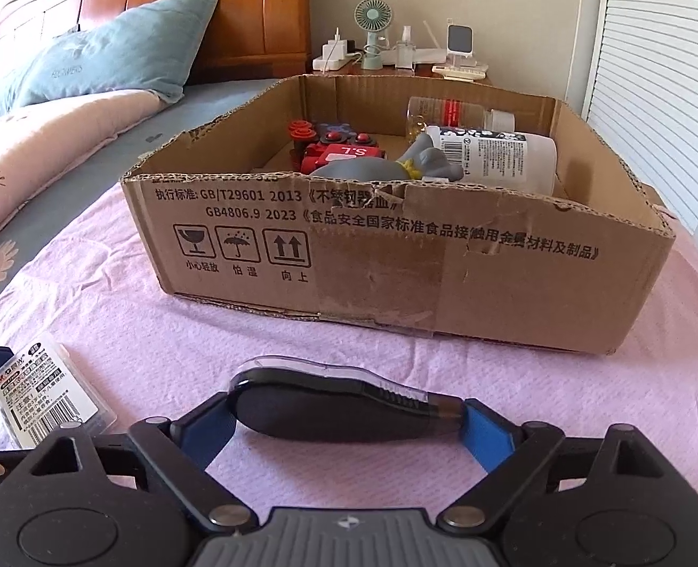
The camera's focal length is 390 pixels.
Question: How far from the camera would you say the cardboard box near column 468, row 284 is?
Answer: 0.159 m.

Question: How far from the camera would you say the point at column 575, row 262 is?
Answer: 0.139 m.

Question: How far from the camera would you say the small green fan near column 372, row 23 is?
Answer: 0.889 m.

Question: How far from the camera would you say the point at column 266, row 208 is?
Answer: 0.158 m.

